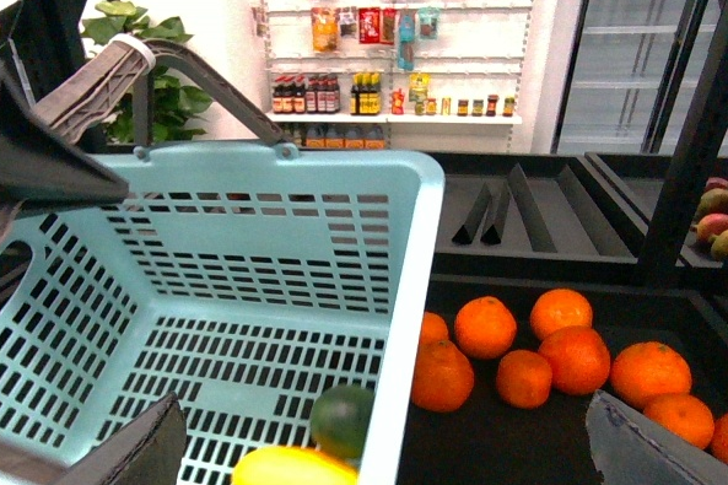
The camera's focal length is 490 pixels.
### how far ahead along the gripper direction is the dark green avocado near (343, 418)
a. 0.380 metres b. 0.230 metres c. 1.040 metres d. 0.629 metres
b.

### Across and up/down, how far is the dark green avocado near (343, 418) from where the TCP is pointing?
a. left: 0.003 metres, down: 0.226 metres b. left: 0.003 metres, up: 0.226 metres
a.

